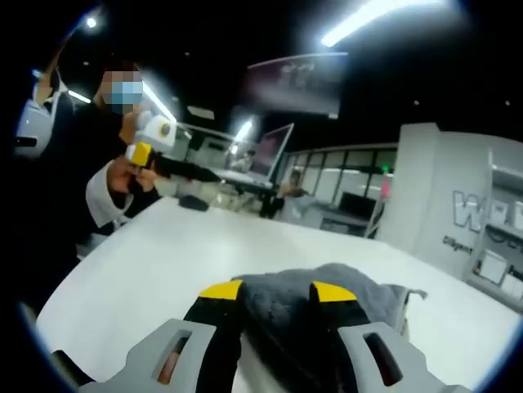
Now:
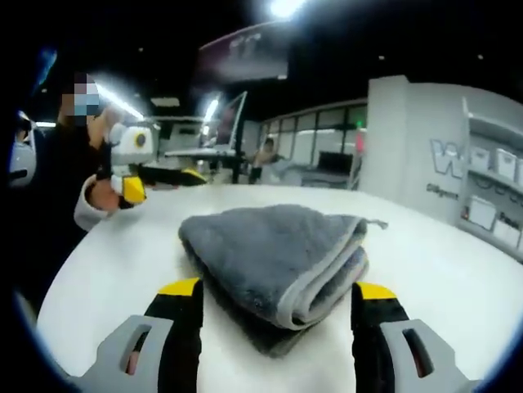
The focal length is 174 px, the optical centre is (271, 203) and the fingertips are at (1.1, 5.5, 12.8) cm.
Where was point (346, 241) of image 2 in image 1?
[398, 315]
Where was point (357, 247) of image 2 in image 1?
[404, 320]
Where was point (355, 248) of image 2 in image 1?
[403, 321]
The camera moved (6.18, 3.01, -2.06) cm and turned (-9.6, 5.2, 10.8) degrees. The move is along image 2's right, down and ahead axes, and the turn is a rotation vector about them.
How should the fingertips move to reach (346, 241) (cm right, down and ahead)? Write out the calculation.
Match in image 1: (398, 315)
Lens distortion: too large to triangulate
Depth by eye: about 15.4 cm
Right of the camera: about 7.2 cm
Down from the camera: about 3.7 cm
From the fingertips = (right, down, depth) - fingertips = (7.2, 3.7, 15.4) - (1.1, 5.5, 12.8) = (6.1, -1.8, 2.6) cm
Between the fingers? no
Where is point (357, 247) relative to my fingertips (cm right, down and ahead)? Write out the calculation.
Match in image 1: (404, 320)
Lens distortion: too large to triangulate
Depth by eye: about 16.8 cm
Right of the camera: about 9.3 cm
Down from the camera: about 4.8 cm
From the fingertips = (right, down, depth) - fingertips = (9.3, 4.8, 16.8) - (1.1, 5.5, 12.8) = (8.2, -0.7, 4.0) cm
Between the fingers? no
